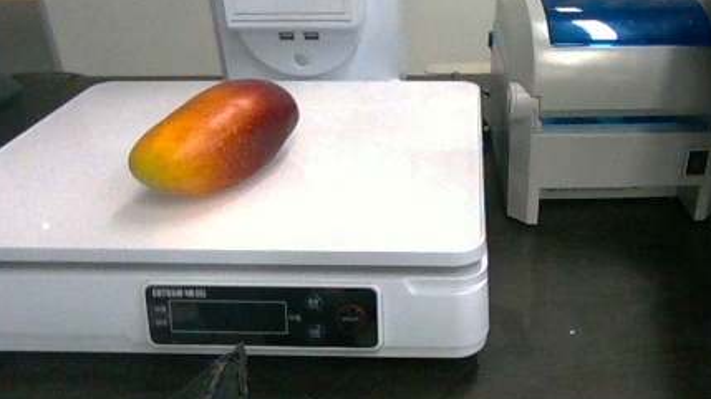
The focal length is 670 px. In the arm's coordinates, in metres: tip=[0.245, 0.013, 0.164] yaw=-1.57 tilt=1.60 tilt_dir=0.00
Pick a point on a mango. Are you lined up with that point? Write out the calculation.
Mango: at (212, 134)
Going straight down, the gripper lands: below the picture
Error right in the picture ≈ -0.155 m
Error up in the picture ≈ 0.291 m
Picture right, in the arm's axes = (cos(yaw), sin(yaw)) = (cos(-1.57), sin(-1.57)) = (0.001, -1.000)
Picture up, in the arm's axes = (-sin(yaw), cos(yaw)) = (1.000, 0.001)
Move = error right × picture right + error up × picture up = -0.155 × (0.001, -1.000) + 0.291 × (1.000, 0.001) = (0.291, 0.155) m
Target = tip + move = (0.245, 0.013) + (0.291, 0.155) = (0.536, 0.168) m
Length of the move = √(0.291² + 0.155²) = 0.330 m
Lined up (within 0.02 m)? 0.330 ≥ 0.02, so no
